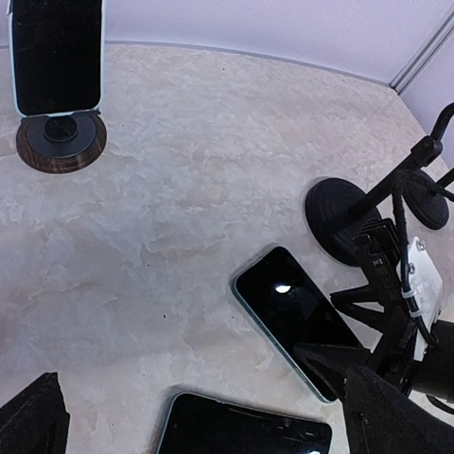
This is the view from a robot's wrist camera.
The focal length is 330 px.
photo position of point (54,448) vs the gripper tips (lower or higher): lower
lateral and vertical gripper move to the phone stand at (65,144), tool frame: 5.1 in to the left, then 1.1 in up
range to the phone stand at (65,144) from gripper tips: 10.8 in
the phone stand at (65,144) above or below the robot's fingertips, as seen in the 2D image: above
